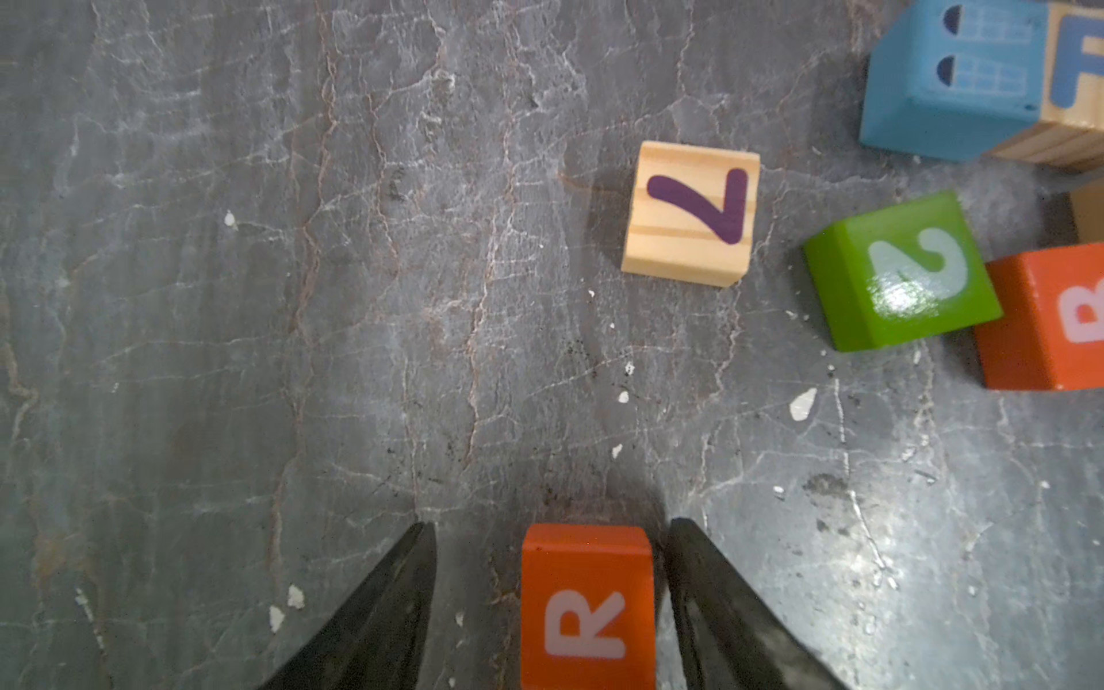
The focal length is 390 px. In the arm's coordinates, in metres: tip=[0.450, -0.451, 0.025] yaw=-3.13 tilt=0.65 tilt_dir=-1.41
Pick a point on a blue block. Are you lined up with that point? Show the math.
Blue block: pixel (956, 63)
Spot straight below the gripper: (551, 547)
Error right in the image ≈ 0.097 m
Error up in the image ≈ 0.107 m
Image right, in the arm's axes = (cos(yaw), sin(yaw)) = (cos(-3.13), sin(-3.13)) = (-1.000, -0.012)
Image up, in the arm's axes = (-sin(yaw), cos(yaw)) = (0.012, -1.000)
Move = error right · image right + error up · image up = 0.097 · (-1.000, -0.012) + 0.107 · (0.012, -1.000) = (-0.096, -0.108) m
New position = tip + move = (0.450, -0.451) + (-0.096, -0.108) = (0.354, -0.559) m
Length of the move = √((-0.096)² + (-0.108)²) = 0.144 m
Lined up (within 0.02 m)? 0.144 ≥ 0.02, so no
